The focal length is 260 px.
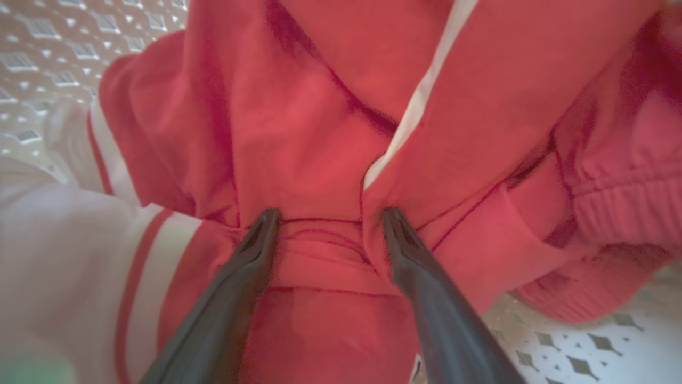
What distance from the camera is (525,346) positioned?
12.0cm

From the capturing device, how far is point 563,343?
0.11m

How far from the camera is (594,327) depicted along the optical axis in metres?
0.11

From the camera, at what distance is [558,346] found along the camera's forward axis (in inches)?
4.39

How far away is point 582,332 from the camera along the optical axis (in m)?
0.11

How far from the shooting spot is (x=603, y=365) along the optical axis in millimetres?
96
